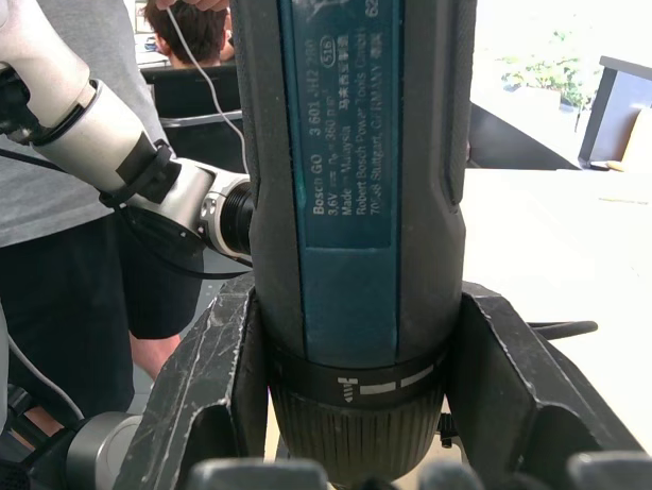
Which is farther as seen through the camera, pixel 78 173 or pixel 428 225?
pixel 78 173

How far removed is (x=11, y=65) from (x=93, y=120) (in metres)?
0.050

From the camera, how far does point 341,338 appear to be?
2.65 inches

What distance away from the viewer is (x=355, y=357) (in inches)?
2.69

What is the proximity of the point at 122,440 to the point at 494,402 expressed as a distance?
1.319 ft

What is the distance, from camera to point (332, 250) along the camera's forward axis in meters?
0.063

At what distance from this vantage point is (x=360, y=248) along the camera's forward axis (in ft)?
0.204

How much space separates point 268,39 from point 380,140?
0.82 inches

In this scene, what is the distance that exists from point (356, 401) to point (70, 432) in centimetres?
41.5

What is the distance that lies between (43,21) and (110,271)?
1.420 ft

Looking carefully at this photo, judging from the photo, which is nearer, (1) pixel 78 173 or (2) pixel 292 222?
(2) pixel 292 222

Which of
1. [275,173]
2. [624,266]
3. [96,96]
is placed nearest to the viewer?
[275,173]

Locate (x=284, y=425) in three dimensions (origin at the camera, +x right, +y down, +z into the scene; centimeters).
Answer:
(-0.9, 3.8, 8.7)

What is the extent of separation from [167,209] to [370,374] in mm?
268

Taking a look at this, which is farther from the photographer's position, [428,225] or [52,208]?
[52,208]

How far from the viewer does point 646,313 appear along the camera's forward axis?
39.1 centimetres

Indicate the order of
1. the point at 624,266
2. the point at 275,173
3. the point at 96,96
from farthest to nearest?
the point at 624,266
the point at 96,96
the point at 275,173

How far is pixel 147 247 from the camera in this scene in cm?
33.3

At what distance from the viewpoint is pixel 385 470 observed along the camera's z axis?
0.085 metres

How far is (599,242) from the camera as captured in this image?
503 millimetres

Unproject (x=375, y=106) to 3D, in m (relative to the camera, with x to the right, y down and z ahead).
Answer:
(0.007, -0.019, 0.057)

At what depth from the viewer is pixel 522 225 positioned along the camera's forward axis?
542 millimetres

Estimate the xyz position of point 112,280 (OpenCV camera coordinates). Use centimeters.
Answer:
(-30.9, 5.1, 59.9)
